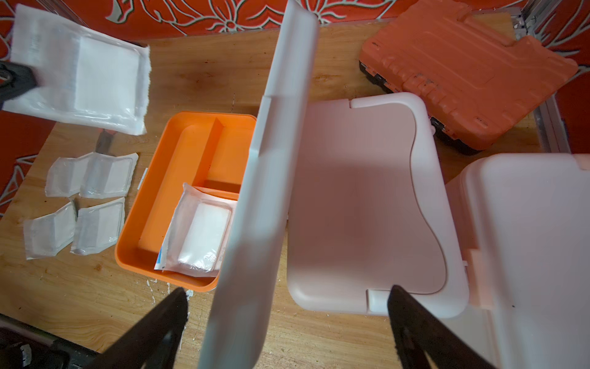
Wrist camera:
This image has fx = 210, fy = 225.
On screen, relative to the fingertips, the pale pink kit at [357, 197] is higher.
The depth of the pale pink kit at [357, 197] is 20 centimeters.
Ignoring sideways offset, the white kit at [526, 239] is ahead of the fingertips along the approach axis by 7 centimeters.
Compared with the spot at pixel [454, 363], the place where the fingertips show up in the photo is higher.
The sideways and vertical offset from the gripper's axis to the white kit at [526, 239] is 19 centimeters right and 3 centimeters down.
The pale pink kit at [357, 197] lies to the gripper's right.
